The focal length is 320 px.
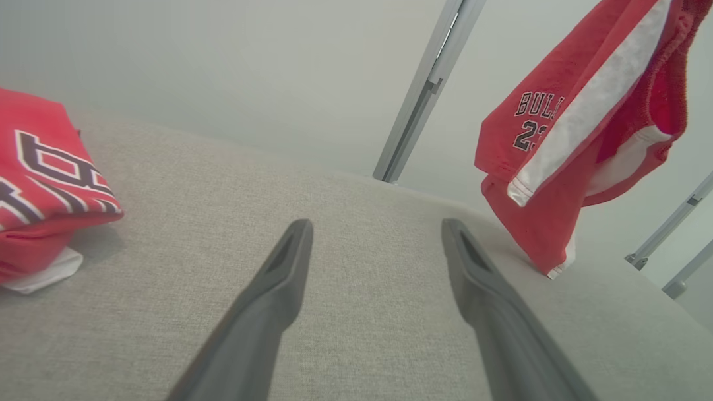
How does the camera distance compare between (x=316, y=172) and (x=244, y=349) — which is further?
(x=316, y=172)

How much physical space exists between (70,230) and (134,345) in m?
0.070

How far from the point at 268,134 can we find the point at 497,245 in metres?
0.486

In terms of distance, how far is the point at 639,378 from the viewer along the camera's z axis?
0.280m

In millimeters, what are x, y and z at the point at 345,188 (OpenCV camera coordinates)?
(-13, -13, 393)

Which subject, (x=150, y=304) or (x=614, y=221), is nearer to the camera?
(x=150, y=304)

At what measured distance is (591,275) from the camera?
0.458 metres

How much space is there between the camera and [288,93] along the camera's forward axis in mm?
634

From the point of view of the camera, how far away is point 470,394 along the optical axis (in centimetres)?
20.8

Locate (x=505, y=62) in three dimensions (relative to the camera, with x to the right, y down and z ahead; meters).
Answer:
(0.318, -0.295, 0.664)

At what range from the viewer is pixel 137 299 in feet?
0.614

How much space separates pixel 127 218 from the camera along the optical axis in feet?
0.763

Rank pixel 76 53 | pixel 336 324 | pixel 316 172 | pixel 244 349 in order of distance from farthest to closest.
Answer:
pixel 76 53 > pixel 316 172 > pixel 336 324 > pixel 244 349

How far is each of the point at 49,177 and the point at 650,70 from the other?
16.39 inches

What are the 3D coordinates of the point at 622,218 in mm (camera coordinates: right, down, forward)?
(831, 56, 923)

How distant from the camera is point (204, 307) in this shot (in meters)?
0.197

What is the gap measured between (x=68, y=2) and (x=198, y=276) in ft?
1.884

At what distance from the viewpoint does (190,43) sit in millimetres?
565

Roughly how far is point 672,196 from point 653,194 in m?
0.084

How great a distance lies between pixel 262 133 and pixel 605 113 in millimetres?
579

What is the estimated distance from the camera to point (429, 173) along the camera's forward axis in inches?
30.94

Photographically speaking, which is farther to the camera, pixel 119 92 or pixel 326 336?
pixel 119 92

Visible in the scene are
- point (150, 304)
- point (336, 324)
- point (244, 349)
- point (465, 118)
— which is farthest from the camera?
point (465, 118)
